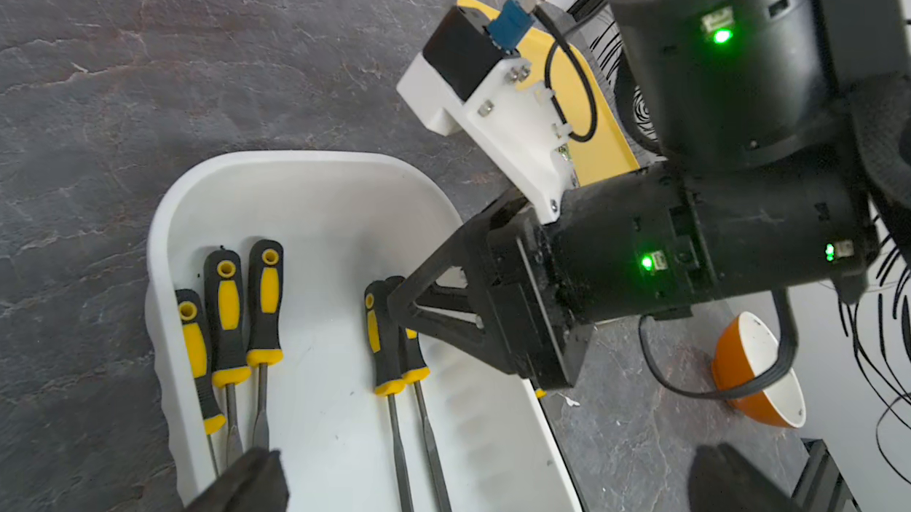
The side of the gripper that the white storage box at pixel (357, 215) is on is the left.
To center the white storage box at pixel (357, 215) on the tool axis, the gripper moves 8.0 cm to the left and 6.4 cm down.
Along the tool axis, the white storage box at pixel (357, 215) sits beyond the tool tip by 20.4 cm.
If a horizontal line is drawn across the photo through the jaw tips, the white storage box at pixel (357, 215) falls above it.
